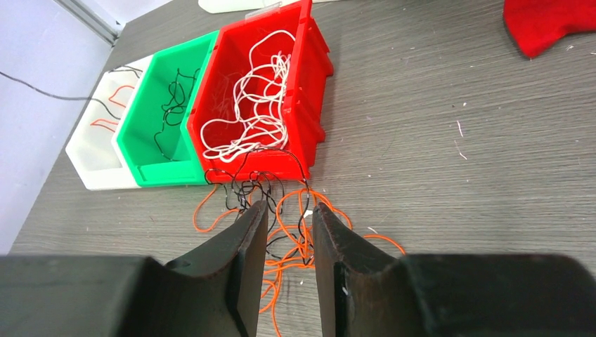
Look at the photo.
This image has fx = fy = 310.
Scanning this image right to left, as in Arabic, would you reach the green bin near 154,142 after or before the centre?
After.

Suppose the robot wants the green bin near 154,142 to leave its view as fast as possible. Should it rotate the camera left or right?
Right.

